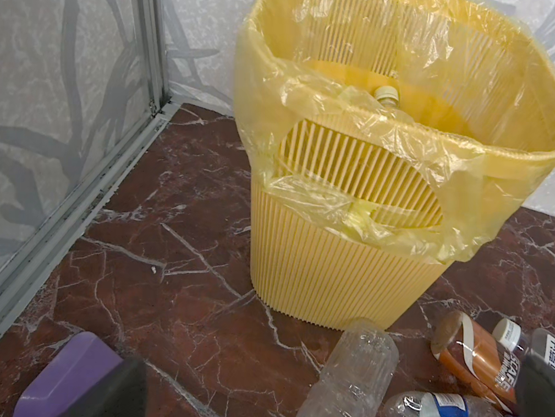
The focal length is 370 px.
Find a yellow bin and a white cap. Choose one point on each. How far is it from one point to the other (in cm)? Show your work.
Yellow bin: at (385, 191), depth ≈ 24.8 cm
White cap: at (506, 331), depth ≈ 44.2 cm
Offset across the image ≈ 24.1 cm
Depth offset = 44.2 - 24.8 = 19.4 cm
Total distance = sqrt(offset across the image^2 + depth offset^2) = sqrt(24.1^2 + 19.4^2) = 30.9 cm
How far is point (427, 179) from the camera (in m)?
0.21
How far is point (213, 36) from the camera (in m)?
0.60
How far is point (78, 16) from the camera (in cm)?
46.2
